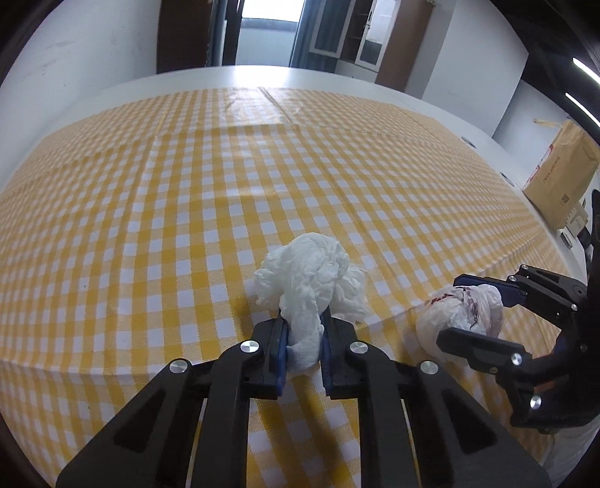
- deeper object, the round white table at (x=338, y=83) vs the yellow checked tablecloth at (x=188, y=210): round white table
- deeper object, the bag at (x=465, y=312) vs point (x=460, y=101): point (x=460, y=101)
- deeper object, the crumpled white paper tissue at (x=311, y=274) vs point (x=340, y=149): point (x=340, y=149)
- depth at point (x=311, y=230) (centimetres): 17
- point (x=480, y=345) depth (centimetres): 7
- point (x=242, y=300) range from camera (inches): 5
